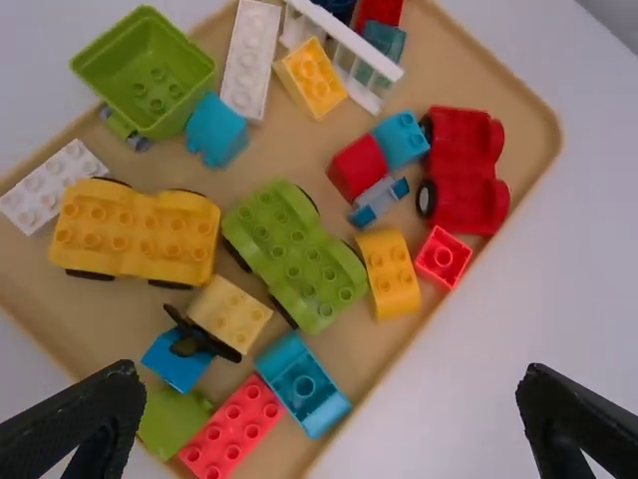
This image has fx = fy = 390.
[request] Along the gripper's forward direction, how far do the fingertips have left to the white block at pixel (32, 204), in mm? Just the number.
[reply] 162
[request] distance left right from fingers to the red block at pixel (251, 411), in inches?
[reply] left 1.9
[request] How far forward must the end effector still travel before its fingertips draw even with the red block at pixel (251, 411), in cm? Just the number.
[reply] 10.0
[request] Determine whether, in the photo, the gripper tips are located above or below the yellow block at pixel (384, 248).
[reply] Below.
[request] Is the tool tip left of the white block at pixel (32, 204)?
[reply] No.
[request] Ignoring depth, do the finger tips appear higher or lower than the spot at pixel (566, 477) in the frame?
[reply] Higher.
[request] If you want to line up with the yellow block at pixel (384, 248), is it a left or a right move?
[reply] right
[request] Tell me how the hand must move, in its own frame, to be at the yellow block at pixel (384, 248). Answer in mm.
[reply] right 38, down 47 and forward 165
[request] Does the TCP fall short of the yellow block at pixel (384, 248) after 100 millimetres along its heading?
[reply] Yes.
